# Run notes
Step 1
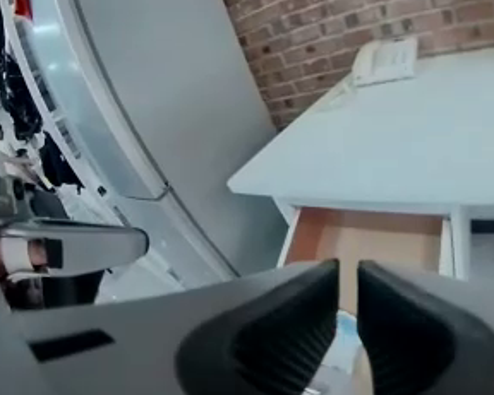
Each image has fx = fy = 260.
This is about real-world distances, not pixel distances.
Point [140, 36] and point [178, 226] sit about 0.528 m from each other.
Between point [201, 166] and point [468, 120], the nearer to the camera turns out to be point [468, 120].
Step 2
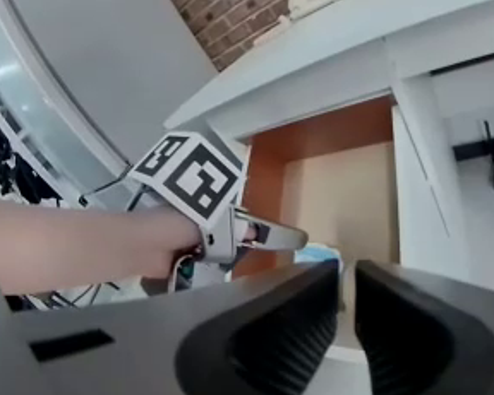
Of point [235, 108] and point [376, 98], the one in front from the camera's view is point [376, 98].
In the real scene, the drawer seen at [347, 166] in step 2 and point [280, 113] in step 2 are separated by 0.164 m, point to point.
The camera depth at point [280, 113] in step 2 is 0.355 m.
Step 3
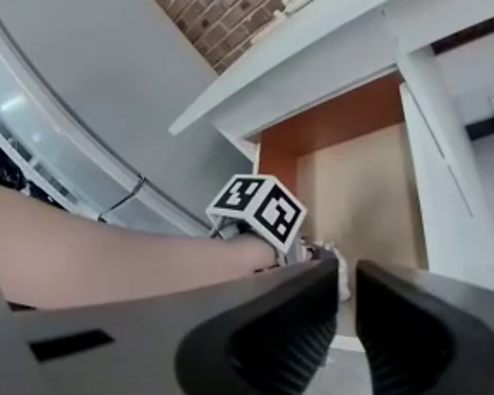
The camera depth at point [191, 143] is 0.849 m.
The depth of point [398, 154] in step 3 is 0.343 m.
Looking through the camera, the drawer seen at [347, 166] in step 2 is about 0.430 m away.
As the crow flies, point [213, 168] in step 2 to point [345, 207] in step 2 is 0.252 m.
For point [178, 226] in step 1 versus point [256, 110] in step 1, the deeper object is point [256, 110] in step 1.
